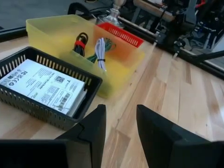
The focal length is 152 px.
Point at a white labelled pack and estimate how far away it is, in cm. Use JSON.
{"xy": [44, 85], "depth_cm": 24.5}
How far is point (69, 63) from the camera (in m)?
0.315
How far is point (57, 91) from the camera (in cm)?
24.4
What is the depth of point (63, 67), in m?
0.287
